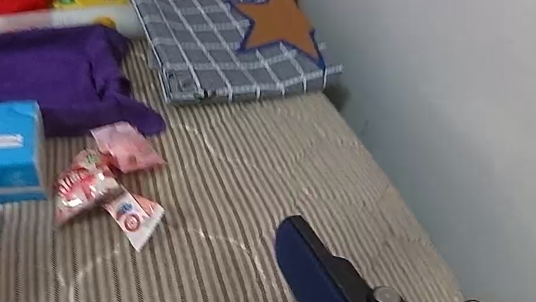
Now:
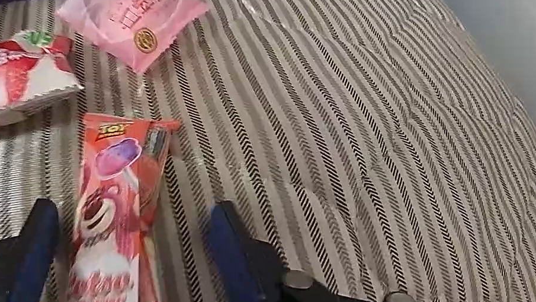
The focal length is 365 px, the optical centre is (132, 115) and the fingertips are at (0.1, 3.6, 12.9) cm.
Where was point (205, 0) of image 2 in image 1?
[185, 144]
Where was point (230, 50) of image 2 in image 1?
[198, 175]
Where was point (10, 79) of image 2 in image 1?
[85, 188]
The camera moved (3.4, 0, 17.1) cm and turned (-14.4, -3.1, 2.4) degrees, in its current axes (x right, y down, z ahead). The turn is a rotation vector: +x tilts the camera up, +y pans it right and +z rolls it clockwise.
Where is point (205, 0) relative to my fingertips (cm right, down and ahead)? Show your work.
In image 1: (185, 144)
Lens distortion: too large to triangulate
Estimated depth ≈ 20.1 cm
Right of the camera ≈ 4.2 cm
Down from the camera ≈ -6.7 cm
From the fingertips = (right, down, depth) - fingertips = (4.2, -6.7, 20.1) - (0.1, 3.6, 12.9) = (4.1, -10.3, 7.2) cm
Between the fingers? no
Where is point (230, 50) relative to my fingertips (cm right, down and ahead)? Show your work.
In image 1: (198, 175)
Lens distortion: too large to triangulate
Estimated depth ≈ 17.6 cm
Right of the camera ≈ 4.9 cm
Down from the camera ≈ -3.3 cm
From the fingertips = (right, down, depth) - fingertips = (4.9, -3.3, 17.6) - (0.1, 3.6, 12.9) = (4.8, -6.9, 4.7) cm
Between the fingers? no
